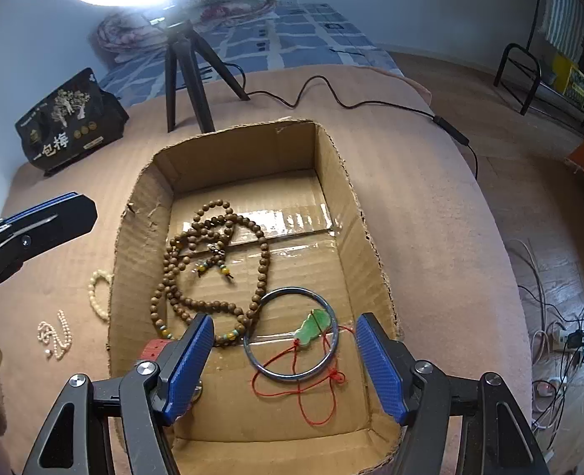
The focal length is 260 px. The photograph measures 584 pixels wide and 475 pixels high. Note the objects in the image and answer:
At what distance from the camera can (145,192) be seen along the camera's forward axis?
0.205m

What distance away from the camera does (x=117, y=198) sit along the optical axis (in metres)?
0.279

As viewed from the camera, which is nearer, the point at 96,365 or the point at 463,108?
the point at 96,365

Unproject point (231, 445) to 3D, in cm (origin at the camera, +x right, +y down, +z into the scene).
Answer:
(-4.3, 15.1, 13.7)

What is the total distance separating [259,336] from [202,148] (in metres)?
0.173

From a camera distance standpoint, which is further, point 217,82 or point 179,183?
point 217,82

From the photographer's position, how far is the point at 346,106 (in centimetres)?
32.3

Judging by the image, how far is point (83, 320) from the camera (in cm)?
19.8

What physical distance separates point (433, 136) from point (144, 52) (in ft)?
3.553

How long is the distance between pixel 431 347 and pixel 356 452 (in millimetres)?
104

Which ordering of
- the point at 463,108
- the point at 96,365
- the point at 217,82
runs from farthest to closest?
the point at 463,108 > the point at 217,82 > the point at 96,365

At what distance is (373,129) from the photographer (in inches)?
11.78

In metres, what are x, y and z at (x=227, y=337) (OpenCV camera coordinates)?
(-0.047, 0.073, 0.175)

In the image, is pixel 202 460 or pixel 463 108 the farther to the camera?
pixel 463 108

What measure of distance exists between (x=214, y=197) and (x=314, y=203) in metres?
0.100

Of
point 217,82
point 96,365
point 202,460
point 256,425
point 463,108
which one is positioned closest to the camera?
point 202,460

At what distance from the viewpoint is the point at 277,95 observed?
0.352 metres

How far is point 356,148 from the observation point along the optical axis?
0.924 ft

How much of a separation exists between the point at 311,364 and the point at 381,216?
0.148 m

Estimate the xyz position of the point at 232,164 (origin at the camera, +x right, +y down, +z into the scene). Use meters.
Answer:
(-0.058, -0.072, 0.241)

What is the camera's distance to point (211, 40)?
63.5 centimetres

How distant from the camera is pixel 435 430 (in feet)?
0.146

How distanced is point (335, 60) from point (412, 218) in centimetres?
41.1
